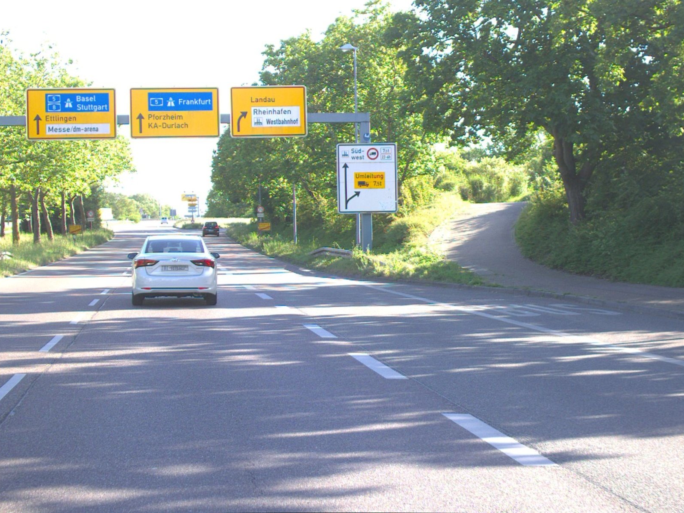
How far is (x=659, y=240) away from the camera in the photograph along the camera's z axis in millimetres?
37940

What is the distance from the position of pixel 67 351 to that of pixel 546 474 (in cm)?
969

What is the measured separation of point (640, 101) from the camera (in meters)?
38.5

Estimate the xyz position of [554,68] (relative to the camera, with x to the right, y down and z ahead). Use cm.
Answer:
(544, -478, 3755)

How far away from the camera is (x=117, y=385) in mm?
14127

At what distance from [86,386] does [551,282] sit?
25.0m

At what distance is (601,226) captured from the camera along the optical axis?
4173 cm

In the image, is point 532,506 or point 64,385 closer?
point 532,506

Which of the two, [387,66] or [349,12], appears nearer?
[387,66]

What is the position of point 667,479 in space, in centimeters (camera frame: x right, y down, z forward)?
(199, 135, 896)

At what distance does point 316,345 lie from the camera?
19178 millimetres

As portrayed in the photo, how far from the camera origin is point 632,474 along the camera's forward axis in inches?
361

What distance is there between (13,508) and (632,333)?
15.2 metres

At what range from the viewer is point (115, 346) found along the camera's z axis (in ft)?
61.6

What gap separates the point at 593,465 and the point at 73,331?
12.9m

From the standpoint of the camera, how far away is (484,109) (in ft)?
149

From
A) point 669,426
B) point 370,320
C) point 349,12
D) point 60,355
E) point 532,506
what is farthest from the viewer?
point 349,12

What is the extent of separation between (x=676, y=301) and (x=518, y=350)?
10303 mm

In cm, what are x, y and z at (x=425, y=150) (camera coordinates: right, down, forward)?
(372, -473, 6563)

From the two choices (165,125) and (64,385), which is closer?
(64,385)

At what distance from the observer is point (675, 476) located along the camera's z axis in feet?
30.0

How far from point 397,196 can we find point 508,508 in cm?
5050

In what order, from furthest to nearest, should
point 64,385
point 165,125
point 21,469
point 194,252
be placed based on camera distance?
point 165,125 → point 194,252 → point 64,385 → point 21,469
